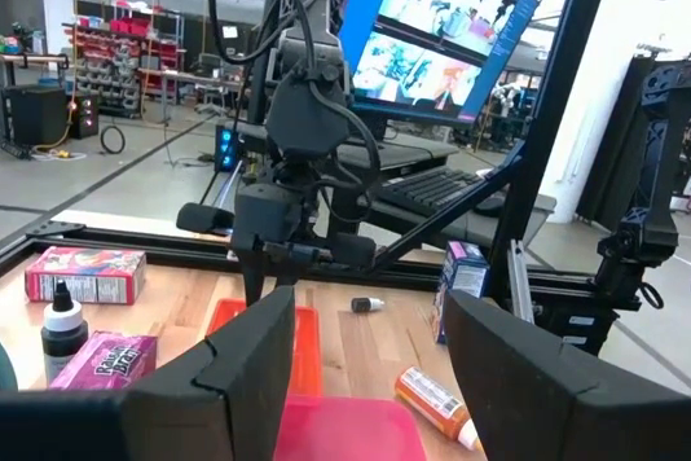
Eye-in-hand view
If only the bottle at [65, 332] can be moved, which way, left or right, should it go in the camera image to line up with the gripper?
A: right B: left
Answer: A
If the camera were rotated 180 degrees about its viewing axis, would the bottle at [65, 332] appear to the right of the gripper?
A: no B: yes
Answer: B
